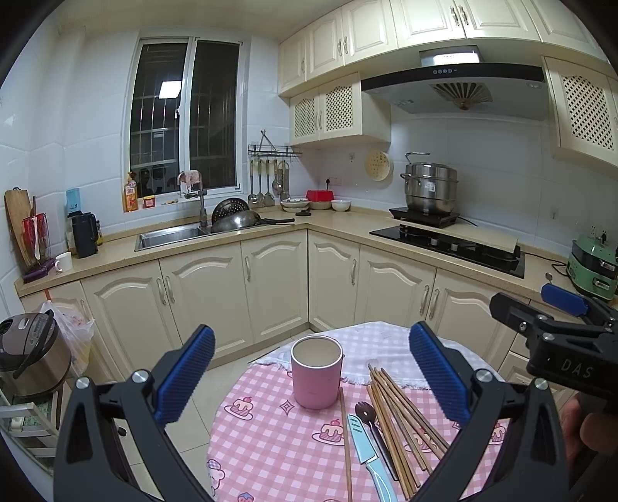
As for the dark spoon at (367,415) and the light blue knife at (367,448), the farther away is the dark spoon.
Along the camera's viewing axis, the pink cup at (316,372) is 12.5 inches out.
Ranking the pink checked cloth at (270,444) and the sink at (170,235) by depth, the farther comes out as the sink.
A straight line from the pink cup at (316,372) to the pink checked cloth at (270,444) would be 5.6 inches long.
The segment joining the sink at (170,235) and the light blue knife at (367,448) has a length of 55.6 inches.
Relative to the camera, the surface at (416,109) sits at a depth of 45.6 inches.
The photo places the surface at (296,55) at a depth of 51.5 inches.
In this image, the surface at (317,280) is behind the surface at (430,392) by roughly 43.7 inches.
